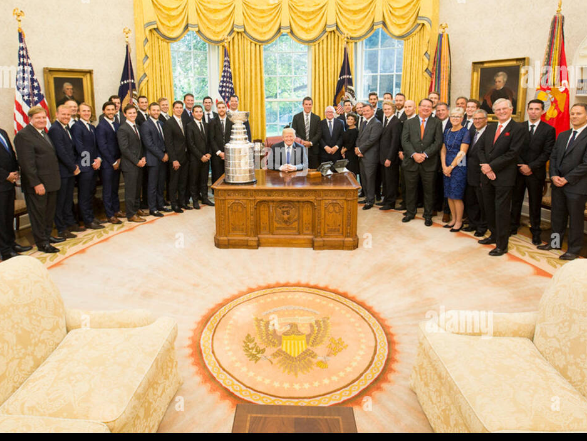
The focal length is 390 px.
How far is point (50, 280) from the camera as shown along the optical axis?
2.50 metres

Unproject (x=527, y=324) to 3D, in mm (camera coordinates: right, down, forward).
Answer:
(1515, 660, 2661)

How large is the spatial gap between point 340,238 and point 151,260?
2.51 metres

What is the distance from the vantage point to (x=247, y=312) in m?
3.82

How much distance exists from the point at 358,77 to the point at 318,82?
0.96m

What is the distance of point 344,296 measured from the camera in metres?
4.14

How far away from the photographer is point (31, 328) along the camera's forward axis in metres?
2.25

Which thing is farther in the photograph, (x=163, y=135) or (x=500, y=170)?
(x=163, y=135)

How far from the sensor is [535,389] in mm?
2150

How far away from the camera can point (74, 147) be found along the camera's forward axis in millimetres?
5631

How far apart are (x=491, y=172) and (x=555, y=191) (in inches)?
33.0

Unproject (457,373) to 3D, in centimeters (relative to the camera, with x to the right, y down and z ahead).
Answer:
(90, 83, 226)

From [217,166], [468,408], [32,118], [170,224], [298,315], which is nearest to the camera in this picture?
[468,408]

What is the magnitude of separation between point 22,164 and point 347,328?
14.7 ft

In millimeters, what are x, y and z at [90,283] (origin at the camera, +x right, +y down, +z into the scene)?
(-2297, 705, 4330)

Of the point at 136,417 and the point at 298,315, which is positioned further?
the point at 298,315

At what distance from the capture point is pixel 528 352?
2479 mm

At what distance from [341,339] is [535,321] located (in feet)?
4.73

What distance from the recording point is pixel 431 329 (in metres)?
2.68

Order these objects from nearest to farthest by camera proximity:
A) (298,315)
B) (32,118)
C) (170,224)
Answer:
(298,315) < (32,118) < (170,224)

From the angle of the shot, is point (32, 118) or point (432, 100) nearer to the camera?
point (32, 118)

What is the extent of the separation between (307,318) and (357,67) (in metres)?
7.18

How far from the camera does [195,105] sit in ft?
22.3
